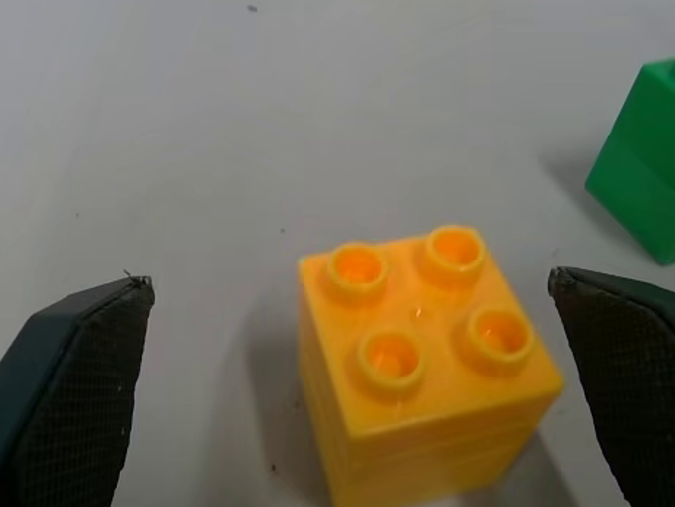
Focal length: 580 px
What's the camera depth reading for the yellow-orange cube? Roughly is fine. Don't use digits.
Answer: three inches
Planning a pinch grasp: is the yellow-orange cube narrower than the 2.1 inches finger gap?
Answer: yep
